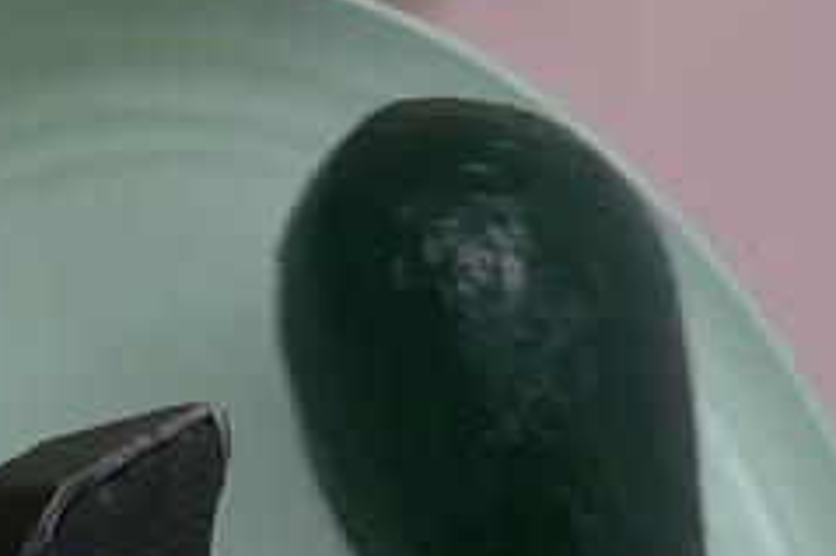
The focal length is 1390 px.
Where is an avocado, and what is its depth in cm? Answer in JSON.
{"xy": [498, 410], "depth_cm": 17.0}
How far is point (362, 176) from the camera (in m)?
0.179
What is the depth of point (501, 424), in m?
0.170
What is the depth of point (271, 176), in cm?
21.3
